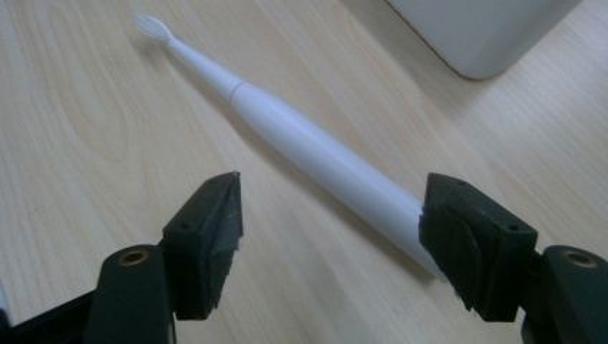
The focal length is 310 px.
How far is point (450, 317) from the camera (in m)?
0.158
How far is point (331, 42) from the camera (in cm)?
22.4
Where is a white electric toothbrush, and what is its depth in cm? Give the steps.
Location: (316, 154)
Opposite edges: (282, 155), (310, 121)
Span in pixels = √((310 − 282)² + (155 − 121)²) = 44 px
Physical span ≈ 2.5 cm
Depth = focal length × physical span ÷ span in pixels = 310 × 2.5 ÷ 44 = 17.6 cm
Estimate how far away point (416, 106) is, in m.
0.211
